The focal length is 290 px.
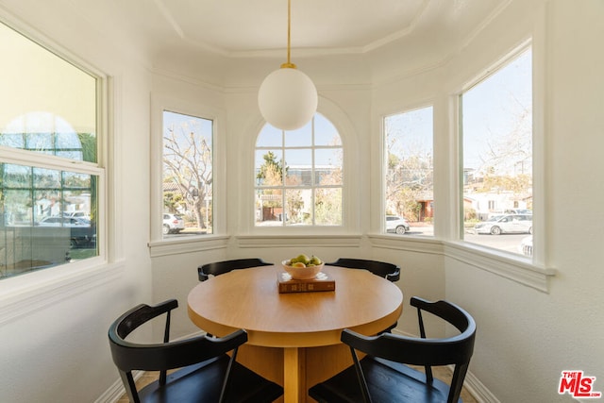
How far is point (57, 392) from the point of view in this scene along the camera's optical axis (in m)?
1.47

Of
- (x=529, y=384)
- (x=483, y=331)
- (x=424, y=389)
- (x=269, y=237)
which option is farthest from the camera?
(x=269, y=237)

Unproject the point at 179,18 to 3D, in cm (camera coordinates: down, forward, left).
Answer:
(-130, 203, 86)

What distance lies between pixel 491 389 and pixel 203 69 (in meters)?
3.22

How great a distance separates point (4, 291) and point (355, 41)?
267cm

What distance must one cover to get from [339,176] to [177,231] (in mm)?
1592

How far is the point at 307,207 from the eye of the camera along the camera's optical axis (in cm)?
286

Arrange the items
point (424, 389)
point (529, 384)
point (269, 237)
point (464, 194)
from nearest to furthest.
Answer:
point (424, 389) → point (529, 384) → point (464, 194) → point (269, 237)

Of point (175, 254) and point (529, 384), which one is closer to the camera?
point (529, 384)

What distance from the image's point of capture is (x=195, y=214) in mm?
2670

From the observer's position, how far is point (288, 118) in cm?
157

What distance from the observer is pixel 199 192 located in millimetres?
2691

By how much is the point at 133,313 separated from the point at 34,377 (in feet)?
1.96

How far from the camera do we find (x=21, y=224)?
53.5 inches

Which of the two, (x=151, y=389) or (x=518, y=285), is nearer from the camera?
(x=151, y=389)

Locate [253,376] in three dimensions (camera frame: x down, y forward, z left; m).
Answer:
(0.80, 1.31, 0.22)

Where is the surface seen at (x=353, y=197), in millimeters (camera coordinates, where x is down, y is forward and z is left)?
(-36, 2766, -497)

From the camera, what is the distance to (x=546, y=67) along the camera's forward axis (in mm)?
1373

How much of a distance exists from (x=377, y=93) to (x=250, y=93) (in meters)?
1.22

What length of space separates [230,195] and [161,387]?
70.5 inches

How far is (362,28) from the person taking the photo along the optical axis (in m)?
2.17

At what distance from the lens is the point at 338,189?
283 centimetres

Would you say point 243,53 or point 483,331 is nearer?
point 483,331
